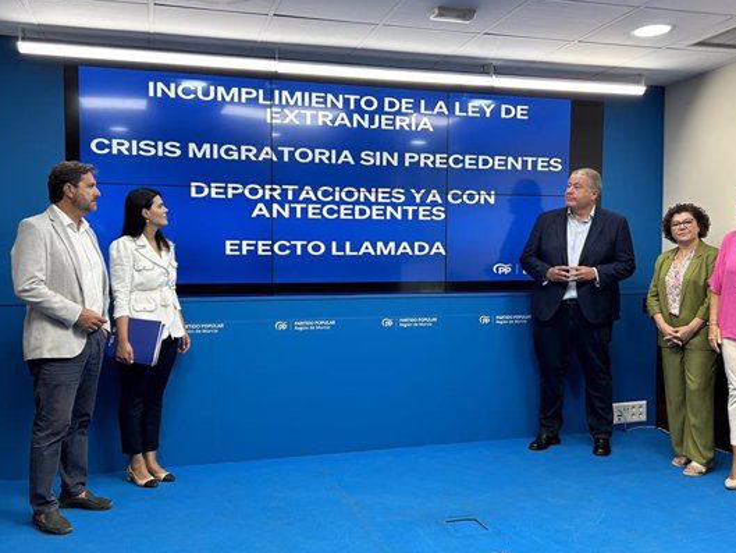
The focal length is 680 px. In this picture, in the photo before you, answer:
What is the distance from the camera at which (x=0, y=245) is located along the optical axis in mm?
3686

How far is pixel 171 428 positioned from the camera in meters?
3.90

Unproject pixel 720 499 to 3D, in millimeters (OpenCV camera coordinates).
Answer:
(1770, 1120, 3403)

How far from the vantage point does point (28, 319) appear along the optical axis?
292 centimetres

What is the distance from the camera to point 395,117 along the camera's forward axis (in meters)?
4.32

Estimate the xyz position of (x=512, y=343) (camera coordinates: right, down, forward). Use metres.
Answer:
(0.96, 0.45, 4.51)

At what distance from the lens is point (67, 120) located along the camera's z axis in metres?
3.78

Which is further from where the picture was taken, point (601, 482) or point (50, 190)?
point (601, 482)

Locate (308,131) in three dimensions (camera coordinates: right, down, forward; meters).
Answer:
(-0.37, -0.89, 4.17)

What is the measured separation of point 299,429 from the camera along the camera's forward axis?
4.13 metres

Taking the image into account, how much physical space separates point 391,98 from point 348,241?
96 centimetres

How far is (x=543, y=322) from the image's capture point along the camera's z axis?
4.29 meters

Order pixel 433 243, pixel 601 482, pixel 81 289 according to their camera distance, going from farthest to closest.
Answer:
1. pixel 433 243
2. pixel 601 482
3. pixel 81 289

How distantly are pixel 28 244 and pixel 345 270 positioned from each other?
6.34ft

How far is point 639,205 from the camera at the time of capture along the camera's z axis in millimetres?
4842

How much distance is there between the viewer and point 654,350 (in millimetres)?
4804

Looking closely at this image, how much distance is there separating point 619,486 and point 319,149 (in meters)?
2.58

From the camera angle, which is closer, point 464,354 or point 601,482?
point 601,482

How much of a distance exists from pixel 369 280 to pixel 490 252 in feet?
2.81

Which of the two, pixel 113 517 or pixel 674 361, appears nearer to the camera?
pixel 113 517

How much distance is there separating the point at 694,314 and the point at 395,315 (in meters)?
1.74

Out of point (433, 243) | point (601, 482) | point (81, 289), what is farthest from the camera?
point (433, 243)

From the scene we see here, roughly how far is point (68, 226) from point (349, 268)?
1788mm
